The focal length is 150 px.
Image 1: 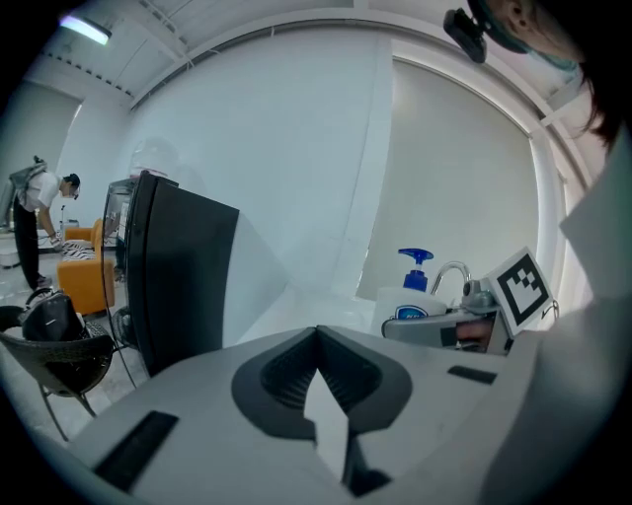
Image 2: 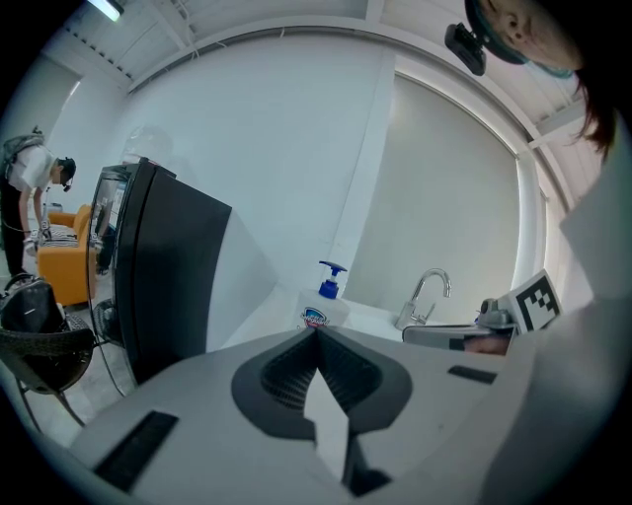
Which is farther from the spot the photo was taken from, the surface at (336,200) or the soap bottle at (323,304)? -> The surface at (336,200)
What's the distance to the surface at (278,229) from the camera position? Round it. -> Approx. 22 inches
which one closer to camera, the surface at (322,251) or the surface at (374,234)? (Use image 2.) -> The surface at (322,251)
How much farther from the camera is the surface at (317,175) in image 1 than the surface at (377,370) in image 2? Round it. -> 19 inches
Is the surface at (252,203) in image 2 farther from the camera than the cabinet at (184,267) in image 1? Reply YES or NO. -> YES
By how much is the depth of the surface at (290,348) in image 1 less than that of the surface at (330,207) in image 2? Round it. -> 19 inches
